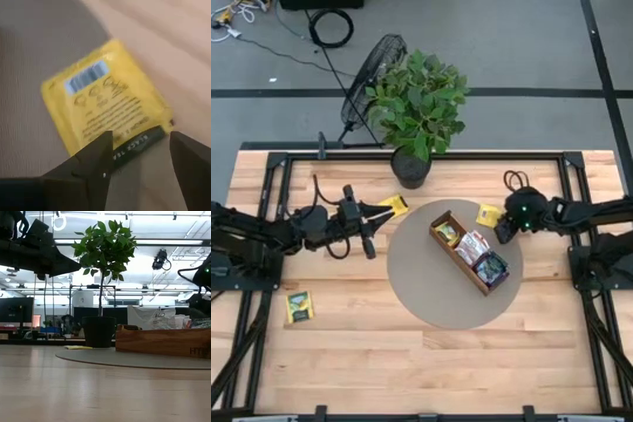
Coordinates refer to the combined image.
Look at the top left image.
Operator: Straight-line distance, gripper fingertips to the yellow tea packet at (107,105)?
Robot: 0.031 metres.
